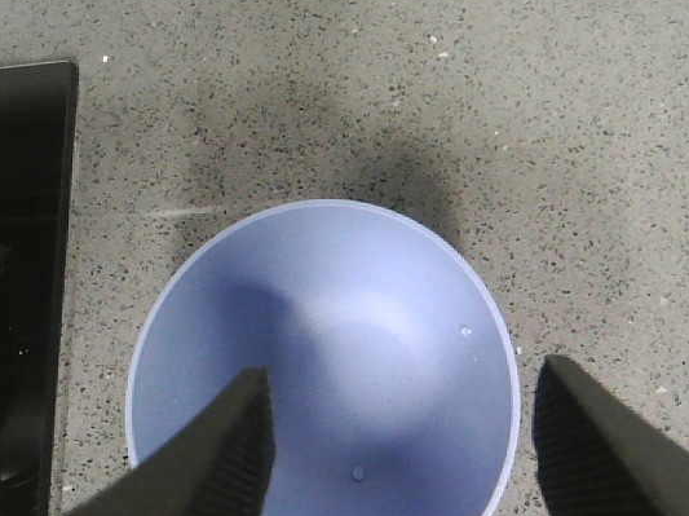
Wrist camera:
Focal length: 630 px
Query: Does the light-blue bowl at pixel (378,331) appear on the left or right relative to the tool tip?
Result: left
Query: How far must the jaws travel forward to reach the level of the light-blue bowl?
Result: 16.4 cm
